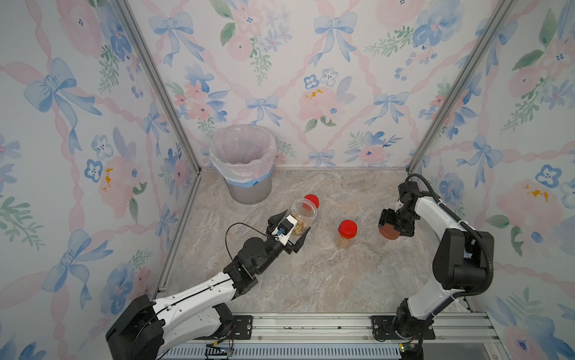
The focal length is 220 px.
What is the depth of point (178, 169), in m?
1.09
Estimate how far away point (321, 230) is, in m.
1.00
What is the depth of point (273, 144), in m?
0.93
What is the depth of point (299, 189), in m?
1.15
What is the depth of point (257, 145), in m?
1.03
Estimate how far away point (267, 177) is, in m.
0.94
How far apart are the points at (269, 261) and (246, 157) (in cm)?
58.8
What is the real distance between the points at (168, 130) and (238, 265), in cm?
73.0
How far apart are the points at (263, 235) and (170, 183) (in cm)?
65.9
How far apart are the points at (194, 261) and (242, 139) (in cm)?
56.1
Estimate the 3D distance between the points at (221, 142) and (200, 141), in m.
0.25
